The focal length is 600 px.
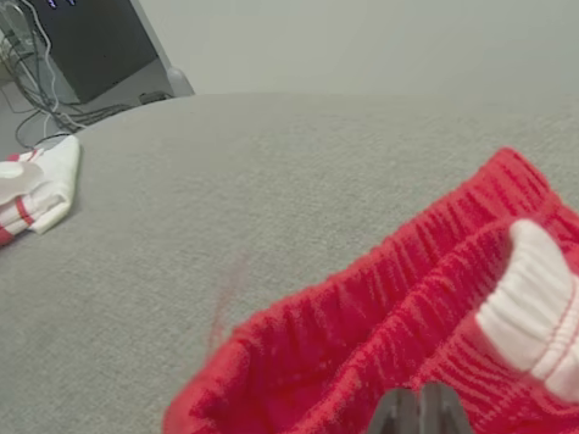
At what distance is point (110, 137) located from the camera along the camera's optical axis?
46.3 centimetres

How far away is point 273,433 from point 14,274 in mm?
215

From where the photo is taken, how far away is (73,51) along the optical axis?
2.20 m

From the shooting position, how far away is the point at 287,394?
0.12 m

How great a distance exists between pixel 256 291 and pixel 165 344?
0.03m

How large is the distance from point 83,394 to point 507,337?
0.14m

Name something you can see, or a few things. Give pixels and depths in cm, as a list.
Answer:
- elastic waistband (357, 335): 12.8 cm

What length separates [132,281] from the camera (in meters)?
0.25

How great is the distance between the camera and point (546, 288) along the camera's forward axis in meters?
0.11

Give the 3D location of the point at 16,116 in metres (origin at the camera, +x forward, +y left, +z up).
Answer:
(2.512, 0.974, 0.341)

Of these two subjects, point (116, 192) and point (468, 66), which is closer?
point (116, 192)

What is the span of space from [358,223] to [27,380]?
0.13 metres

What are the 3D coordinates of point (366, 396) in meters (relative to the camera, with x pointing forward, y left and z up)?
(0.114, -0.014, -0.035)

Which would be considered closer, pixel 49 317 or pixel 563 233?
pixel 563 233

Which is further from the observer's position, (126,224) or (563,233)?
(126,224)

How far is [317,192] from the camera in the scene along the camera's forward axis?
261 millimetres

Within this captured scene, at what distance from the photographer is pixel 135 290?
240 mm

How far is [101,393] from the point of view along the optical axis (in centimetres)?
19.1
